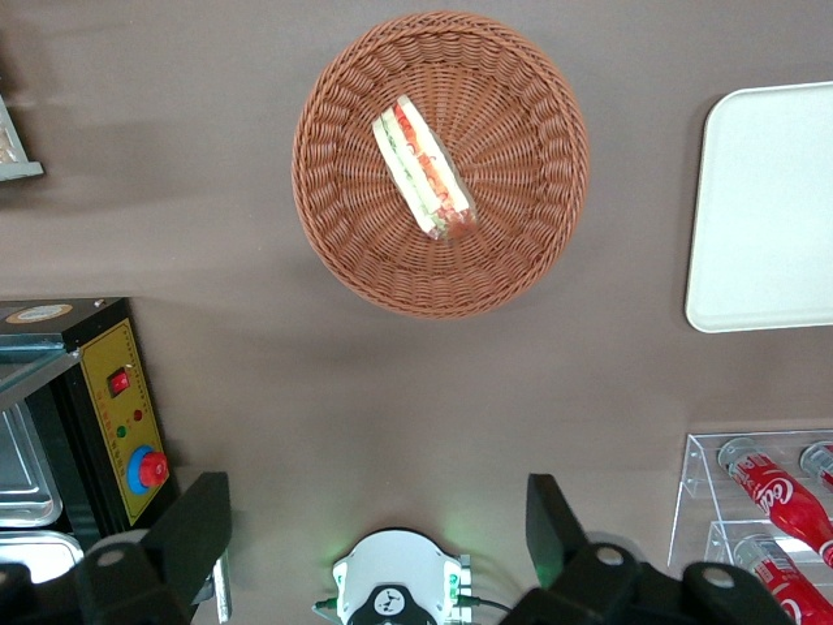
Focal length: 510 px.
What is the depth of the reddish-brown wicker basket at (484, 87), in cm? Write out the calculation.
Real span ~ 28.7 cm
Edges: (293, 164), (587, 164)
Apparent span = 587 - 293 = 294 px
Distance = focal length * real span / apparent span = 510 * 28.7 / 294 = 49.8 cm
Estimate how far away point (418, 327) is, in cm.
61.3
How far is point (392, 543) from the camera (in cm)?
68.7
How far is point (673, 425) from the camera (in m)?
0.651
